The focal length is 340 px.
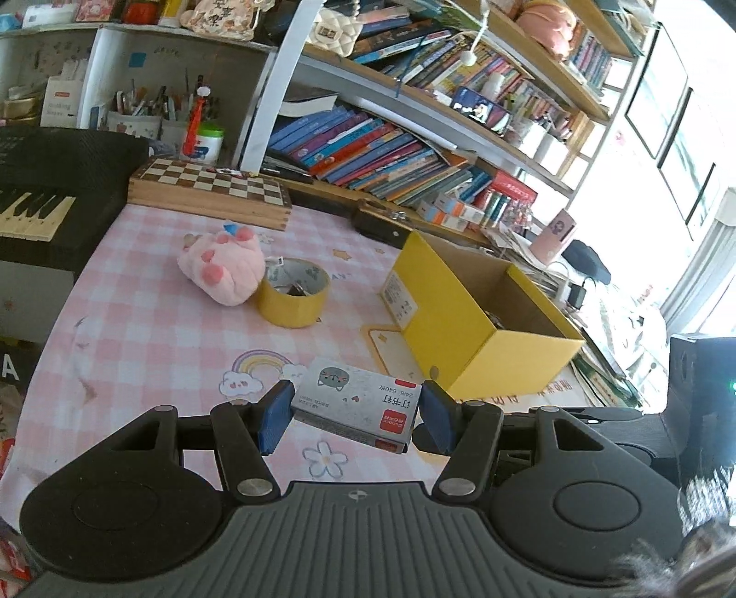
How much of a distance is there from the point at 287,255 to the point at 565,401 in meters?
0.54

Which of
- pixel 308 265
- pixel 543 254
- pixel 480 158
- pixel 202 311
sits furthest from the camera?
pixel 480 158

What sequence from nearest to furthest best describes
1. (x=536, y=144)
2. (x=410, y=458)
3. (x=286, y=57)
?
1. (x=410, y=458)
2. (x=286, y=57)
3. (x=536, y=144)

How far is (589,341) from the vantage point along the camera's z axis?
0.65 m

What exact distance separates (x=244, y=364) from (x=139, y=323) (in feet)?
0.39

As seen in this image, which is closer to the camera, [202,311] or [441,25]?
[202,311]

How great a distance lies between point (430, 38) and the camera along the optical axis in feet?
1.87

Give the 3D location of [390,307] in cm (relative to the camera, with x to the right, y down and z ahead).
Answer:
(5.2, 0.2, 51.0)

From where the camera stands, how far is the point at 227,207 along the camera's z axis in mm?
522

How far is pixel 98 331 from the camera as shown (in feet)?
0.88

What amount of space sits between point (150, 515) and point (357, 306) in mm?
444

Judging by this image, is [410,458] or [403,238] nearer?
[410,458]

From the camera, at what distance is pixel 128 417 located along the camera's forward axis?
22.3 centimetres

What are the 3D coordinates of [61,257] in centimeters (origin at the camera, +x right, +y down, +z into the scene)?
(-37.5, -6.2, 31.6)

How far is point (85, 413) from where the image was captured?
8.01 inches

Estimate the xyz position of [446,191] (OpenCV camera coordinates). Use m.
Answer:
(0.251, -0.317, 0.889)

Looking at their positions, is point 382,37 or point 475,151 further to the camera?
point 475,151

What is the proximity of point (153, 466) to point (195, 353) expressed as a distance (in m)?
0.27

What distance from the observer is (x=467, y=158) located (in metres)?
0.91

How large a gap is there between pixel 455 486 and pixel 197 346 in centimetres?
31.0

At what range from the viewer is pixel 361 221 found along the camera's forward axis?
0.69 meters

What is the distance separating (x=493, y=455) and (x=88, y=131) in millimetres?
800

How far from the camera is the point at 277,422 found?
0.377 ft
